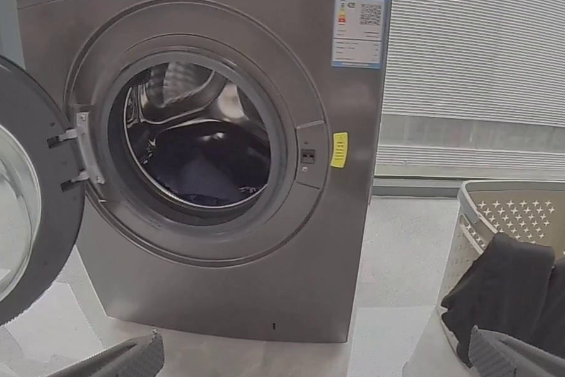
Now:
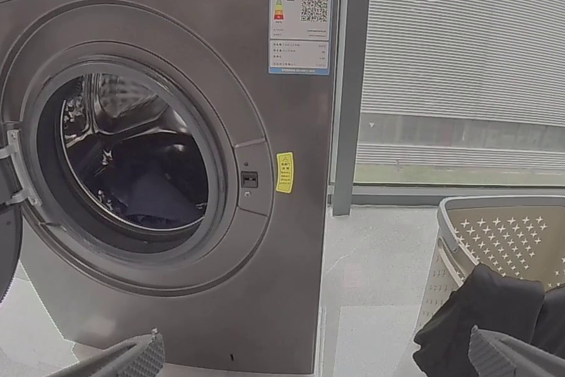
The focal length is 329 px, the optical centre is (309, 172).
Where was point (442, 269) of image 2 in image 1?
[464, 242]
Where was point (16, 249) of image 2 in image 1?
[77, 224]
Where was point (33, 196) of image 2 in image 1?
[96, 174]
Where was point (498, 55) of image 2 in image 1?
[508, 55]
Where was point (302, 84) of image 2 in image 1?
[358, 76]
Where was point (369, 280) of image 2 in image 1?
[391, 262]
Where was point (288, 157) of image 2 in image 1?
[343, 136]
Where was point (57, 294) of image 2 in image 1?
[107, 270]
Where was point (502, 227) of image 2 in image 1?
[514, 208]
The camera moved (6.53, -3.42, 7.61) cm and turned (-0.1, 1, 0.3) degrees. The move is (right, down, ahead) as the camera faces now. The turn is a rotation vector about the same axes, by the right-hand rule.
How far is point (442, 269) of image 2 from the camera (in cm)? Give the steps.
In image 1: (464, 242)
Lens distortion: too large to triangulate
Depth ~ 55.9 cm
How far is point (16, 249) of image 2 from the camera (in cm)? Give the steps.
In image 1: (77, 224)
Lens distortion: too large to triangulate
Depth ~ 41.7 cm
